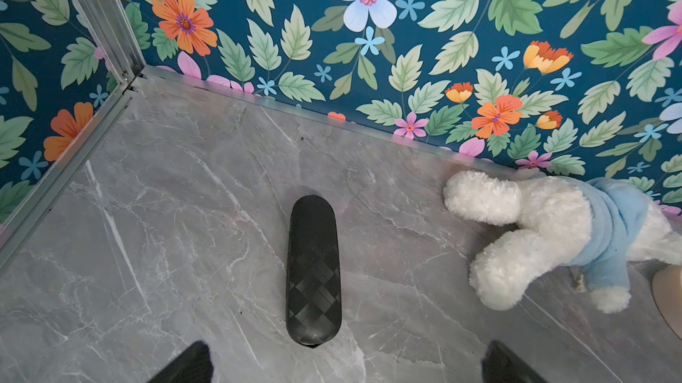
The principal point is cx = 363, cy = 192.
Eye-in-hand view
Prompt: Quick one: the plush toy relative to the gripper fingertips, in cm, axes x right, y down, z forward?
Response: 30.5, -1.8, 25.6

